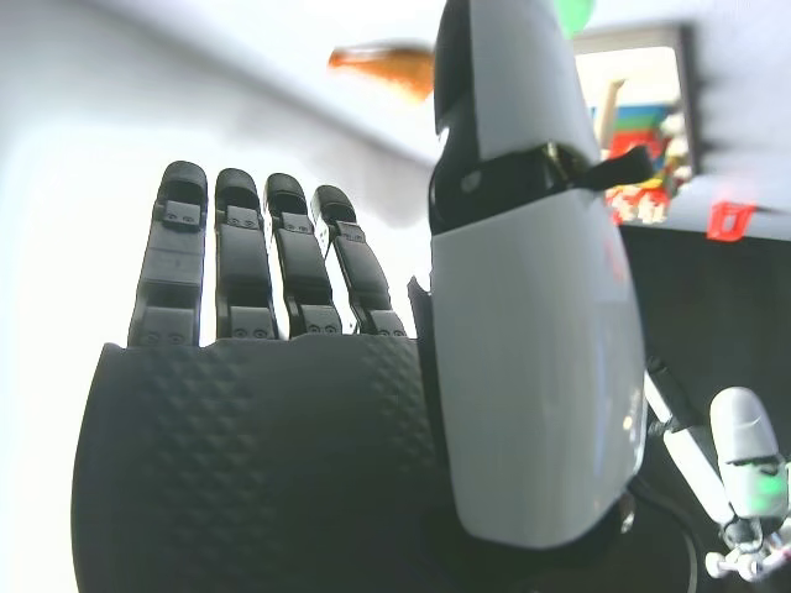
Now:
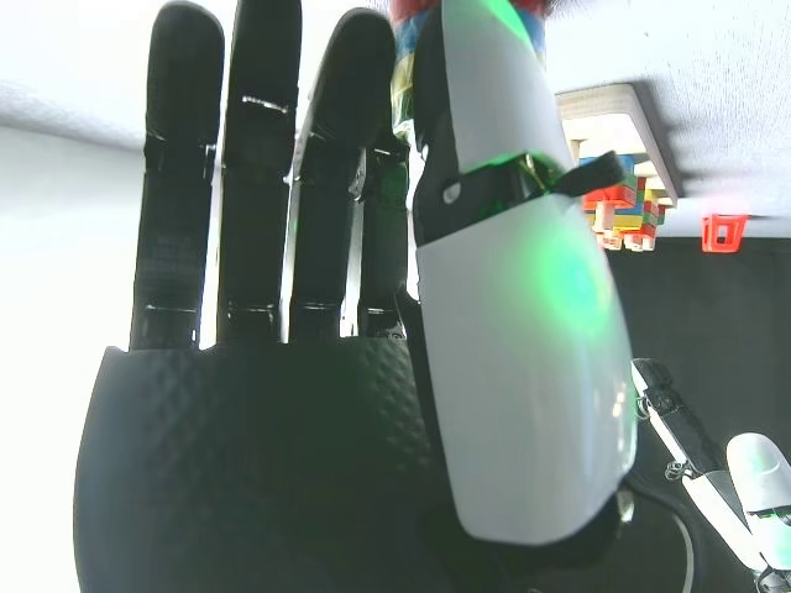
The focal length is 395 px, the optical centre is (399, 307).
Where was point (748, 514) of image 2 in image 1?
[723, 464]
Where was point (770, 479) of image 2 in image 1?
[750, 431]
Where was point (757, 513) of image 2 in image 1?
[733, 462]
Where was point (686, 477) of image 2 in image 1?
[668, 431]
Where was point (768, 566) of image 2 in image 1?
[734, 515]
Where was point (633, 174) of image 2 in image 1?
[660, 130]
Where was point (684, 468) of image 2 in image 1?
[666, 426]
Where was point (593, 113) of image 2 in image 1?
[641, 49]
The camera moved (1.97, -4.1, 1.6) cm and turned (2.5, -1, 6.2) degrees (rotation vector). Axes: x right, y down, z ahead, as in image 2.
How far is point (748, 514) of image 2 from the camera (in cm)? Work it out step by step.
Same point in image 1: (723, 464)
Lens distortion: too large to triangulate
Depth ≈ 25.9 cm
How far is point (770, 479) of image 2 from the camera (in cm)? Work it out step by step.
Same point in image 1: (750, 431)
Lens distortion: too large to triangulate
Depth ≈ 24.2 cm
